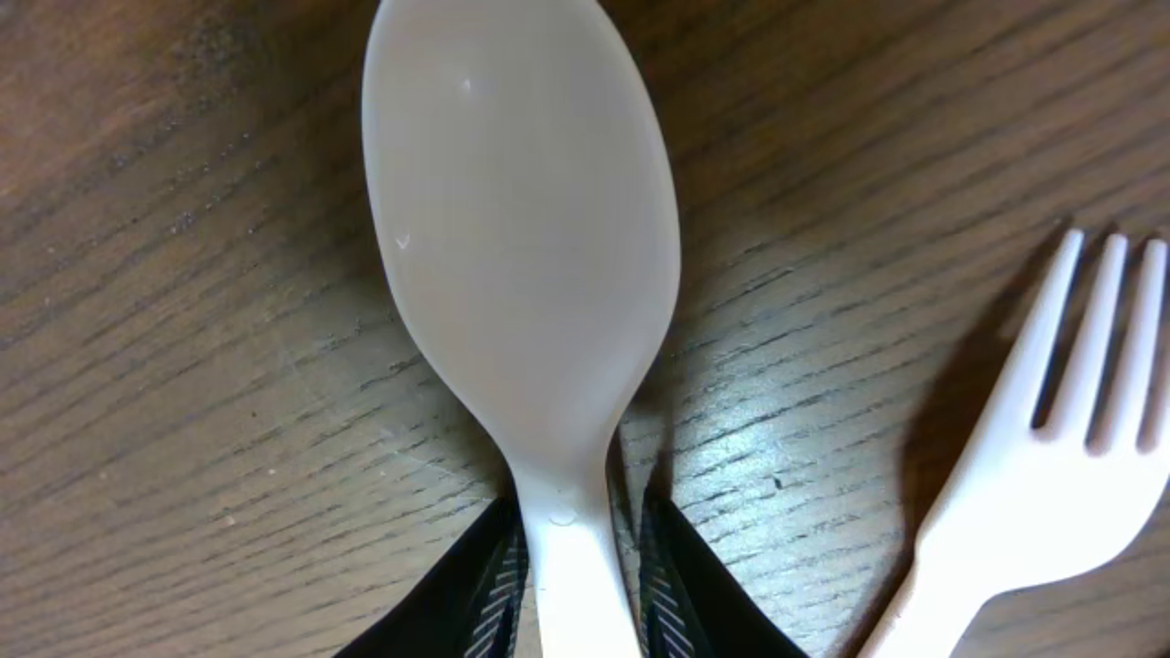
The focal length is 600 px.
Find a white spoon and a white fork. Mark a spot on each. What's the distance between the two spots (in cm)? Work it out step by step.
White spoon: at (518, 167), depth ≈ 6.4 cm
White fork: at (1046, 503), depth ≈ 7.6 cm
Difference across the image ≈ 7.8 cm
Depth difference = 7.6 − 6.4 = 1.2 cm
Distance = √(difference across the image² + depth difference²) = √(7.8² + 1.2²) = 7.9 cm
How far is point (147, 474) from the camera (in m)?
0.10
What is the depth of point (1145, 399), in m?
0.07
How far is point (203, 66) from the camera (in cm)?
6.4
